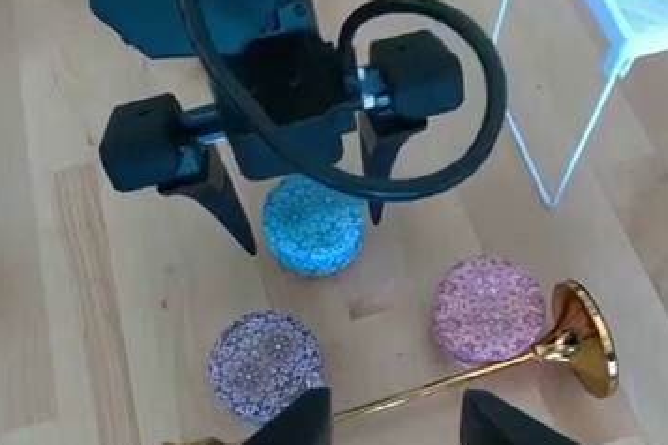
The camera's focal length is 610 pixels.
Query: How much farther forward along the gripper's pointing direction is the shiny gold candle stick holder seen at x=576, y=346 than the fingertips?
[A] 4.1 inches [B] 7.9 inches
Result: B
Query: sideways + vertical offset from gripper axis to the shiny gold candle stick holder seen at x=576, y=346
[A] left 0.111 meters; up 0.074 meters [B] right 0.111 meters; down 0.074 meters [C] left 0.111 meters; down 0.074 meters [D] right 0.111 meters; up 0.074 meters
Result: B
